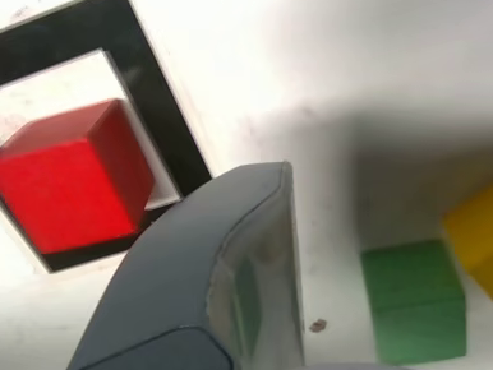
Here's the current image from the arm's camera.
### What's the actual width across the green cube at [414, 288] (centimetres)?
approximately 3.8 cm

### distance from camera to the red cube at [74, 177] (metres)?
approximately 0.172 m

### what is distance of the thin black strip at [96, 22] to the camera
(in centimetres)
approximately 18.3 cm

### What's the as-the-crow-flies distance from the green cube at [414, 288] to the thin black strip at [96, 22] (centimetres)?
approximately 16.6 cm

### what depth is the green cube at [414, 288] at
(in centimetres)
approximately 21.6 cm

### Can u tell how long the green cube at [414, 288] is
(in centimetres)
approximately 5.4 cm

